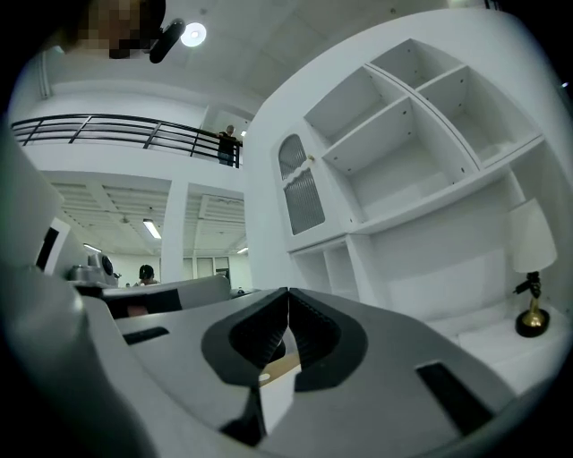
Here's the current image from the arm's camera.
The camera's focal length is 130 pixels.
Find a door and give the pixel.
x=300, y=193

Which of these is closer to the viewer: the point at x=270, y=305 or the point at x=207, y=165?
The point at x=270, y=305 is closer.

